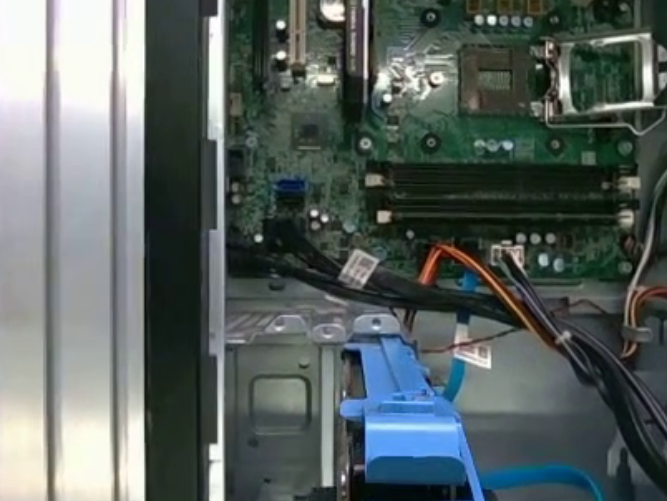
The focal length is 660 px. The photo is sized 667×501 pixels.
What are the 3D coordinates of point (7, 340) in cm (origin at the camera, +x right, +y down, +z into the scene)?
(-19.8, 5.5, 40.3)

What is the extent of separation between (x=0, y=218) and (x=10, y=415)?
120mm

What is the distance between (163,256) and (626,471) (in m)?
0.275

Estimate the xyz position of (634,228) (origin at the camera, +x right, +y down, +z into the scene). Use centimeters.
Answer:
(18.1, -1.4, 38.9)

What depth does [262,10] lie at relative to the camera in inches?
15.17

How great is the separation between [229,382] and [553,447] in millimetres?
204

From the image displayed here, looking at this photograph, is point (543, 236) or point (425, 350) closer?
point (425, 350)

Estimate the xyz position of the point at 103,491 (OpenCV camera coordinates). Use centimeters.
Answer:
(-14.0, 14.7, 40.1)

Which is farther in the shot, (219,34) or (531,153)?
(531,153)

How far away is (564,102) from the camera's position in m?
0.383

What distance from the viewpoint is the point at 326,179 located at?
1.271ft

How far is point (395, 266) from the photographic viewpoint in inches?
15.11

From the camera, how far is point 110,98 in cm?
40.7

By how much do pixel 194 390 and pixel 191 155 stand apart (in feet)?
0.267

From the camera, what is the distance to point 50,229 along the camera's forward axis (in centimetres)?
40.5

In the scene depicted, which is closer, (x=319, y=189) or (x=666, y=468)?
(x=666, y=468)

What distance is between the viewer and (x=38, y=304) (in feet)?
1.325

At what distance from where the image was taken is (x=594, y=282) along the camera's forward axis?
0.394 meters

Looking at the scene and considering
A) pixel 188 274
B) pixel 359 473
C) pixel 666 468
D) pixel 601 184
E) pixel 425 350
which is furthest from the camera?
pixel 601 184

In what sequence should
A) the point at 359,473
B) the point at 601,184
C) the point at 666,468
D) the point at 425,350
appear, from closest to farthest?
the point at 359,473 → the point at 666,468 → the point at 425,350 → the point at 601,184

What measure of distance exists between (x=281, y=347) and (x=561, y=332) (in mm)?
163

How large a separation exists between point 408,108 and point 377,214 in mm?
69

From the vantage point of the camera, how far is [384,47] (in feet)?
1.282
